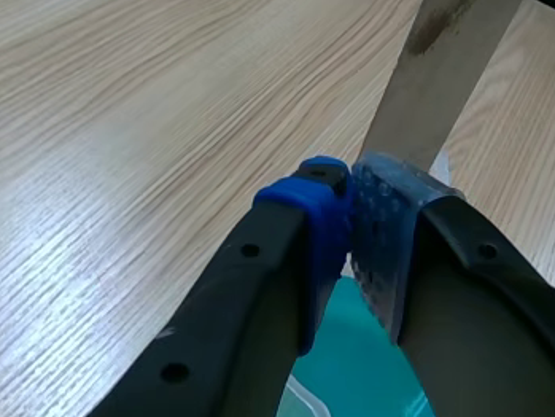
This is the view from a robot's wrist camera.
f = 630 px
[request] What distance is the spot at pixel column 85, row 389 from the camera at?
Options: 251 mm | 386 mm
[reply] 251 mm
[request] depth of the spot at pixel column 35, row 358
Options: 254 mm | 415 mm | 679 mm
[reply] 254 mm
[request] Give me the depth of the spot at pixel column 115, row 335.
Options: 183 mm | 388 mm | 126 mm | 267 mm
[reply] 267 mm
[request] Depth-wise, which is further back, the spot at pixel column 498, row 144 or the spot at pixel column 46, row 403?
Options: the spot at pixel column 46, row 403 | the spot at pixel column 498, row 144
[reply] the spot at pixel column 498, row 144
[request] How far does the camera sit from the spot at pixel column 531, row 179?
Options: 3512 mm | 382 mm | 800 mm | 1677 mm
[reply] 382 mm
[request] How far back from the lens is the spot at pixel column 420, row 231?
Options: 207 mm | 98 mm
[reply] 98 mm
